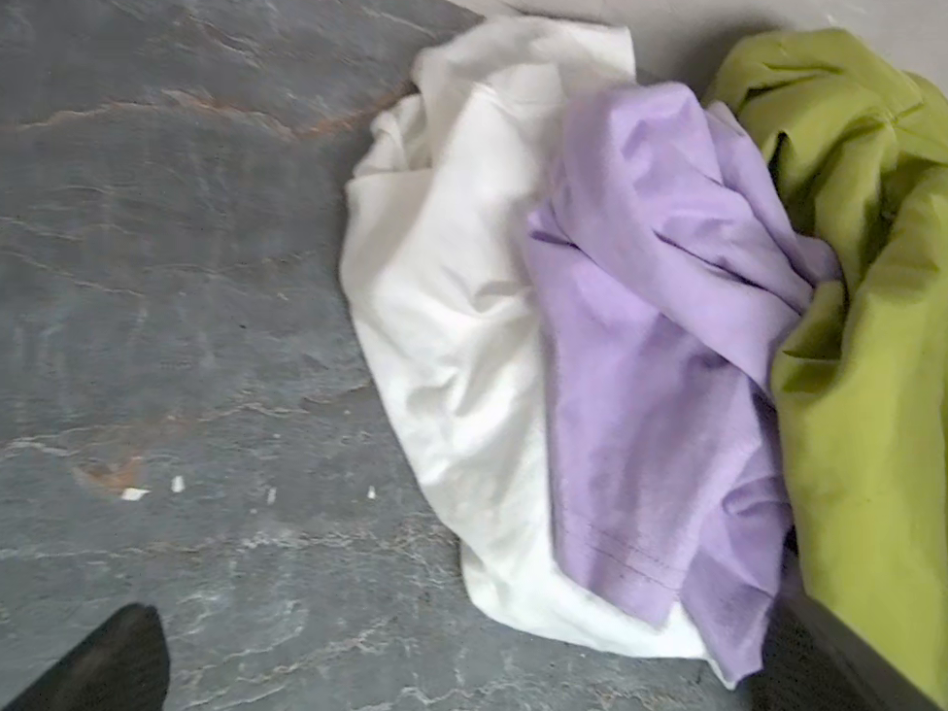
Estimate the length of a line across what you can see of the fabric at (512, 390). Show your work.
Actual span ≈ 27.2 cm
Opposite edges: (470, 30), (542, 635)
Span in pixels = sqrt((542 - 470)^2 + (635 - 30)^2) = 609 px
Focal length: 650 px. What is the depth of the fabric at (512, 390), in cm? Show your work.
Distance = focal length * actual span / span in pixels = 650 * 27.2 / 609 = 29.0 cm
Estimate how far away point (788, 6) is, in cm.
41.0
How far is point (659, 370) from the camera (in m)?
0.27
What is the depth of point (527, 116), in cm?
30.1
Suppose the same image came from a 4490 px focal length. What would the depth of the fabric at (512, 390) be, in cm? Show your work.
Distance = focal length * actual span / span in pixels = 4490 * 27.2 / 609 = 200.5 cm
